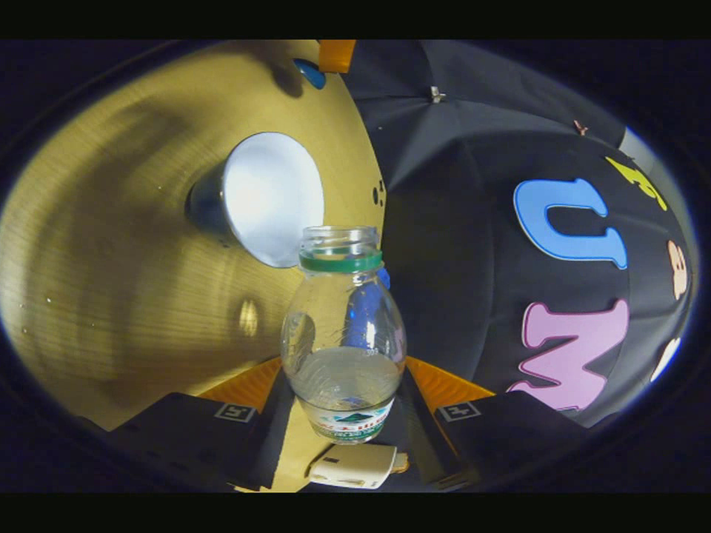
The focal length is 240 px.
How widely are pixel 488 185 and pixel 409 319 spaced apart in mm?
410

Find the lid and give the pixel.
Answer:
(311,72)

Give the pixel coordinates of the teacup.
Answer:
(269, 196)

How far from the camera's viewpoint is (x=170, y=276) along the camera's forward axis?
0.10 meters

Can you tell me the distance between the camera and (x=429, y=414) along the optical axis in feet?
0.23

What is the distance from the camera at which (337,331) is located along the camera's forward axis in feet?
0.30

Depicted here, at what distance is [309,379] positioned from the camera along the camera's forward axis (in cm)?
9.4

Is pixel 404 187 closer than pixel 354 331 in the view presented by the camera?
No

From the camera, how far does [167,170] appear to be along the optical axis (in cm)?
8.8

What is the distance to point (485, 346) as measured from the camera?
15.92 inches

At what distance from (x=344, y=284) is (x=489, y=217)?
0.53m

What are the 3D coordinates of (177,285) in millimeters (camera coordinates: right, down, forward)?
(-99, 11, 104)

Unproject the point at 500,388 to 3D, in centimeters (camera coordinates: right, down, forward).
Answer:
(29.8, 27.5, 35.1)

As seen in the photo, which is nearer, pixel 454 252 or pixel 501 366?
pixel 501 366

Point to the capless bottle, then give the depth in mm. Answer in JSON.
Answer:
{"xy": [343, 326], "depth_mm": 91}

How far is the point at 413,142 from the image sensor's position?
554 mm

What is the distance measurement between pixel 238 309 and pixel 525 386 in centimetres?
52.3

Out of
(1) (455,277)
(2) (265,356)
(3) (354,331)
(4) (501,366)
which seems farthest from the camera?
(1) (455,277)

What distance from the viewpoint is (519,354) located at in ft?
1.18

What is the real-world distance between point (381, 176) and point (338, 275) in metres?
0.62
